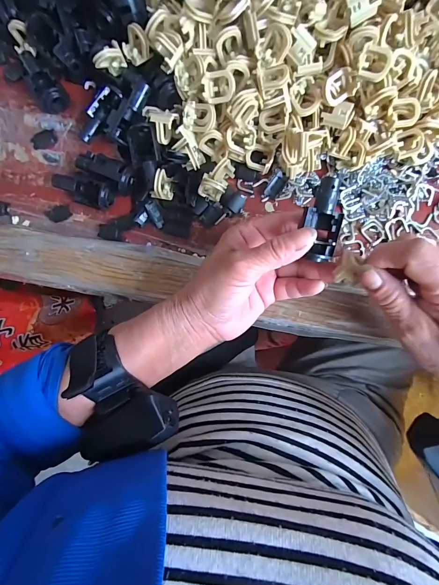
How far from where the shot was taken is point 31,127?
0.965 ft

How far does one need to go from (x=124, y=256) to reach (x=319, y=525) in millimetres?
231

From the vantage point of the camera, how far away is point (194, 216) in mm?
284

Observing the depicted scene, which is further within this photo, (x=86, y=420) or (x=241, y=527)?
(x=86, y=420)

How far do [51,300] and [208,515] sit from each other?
0.776 metres

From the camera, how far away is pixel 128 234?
285mm

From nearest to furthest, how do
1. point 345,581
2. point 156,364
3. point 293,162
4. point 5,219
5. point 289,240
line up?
point 345,581
point 289,240
point 156,364
point 293,162
point 5,219

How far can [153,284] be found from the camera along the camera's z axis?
0.897 ft

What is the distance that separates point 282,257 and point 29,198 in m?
0.252

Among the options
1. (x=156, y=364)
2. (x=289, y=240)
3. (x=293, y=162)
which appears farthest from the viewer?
(x=293, y=162)

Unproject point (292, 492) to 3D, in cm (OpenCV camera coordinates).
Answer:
(4.2, 11.5, 17.6)

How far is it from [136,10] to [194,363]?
339mm

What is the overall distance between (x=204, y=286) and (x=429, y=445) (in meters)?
0.195

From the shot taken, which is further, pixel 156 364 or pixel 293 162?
pixel 293 162

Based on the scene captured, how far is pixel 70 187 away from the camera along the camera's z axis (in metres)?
0.271

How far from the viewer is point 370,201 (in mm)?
276

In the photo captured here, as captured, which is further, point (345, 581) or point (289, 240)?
point (289, 240)

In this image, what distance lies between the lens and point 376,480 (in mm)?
252

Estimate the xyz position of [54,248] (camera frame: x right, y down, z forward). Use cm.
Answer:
(-14.7, -3.9, 27.3)

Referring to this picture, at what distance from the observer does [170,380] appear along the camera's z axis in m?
0.343

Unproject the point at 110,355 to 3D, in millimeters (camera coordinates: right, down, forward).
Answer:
(-76, 44, 213)

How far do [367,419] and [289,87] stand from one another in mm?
334

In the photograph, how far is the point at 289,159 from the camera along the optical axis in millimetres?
256
